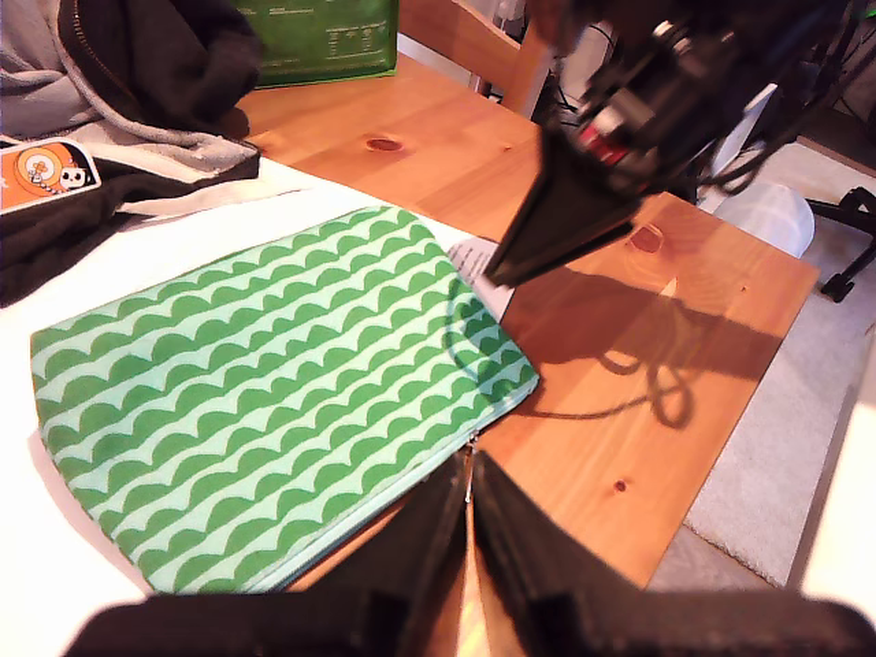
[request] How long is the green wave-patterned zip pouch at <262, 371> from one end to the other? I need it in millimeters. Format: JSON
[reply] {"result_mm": 218}
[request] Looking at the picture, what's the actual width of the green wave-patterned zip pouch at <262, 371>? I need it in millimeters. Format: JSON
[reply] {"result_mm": 145}
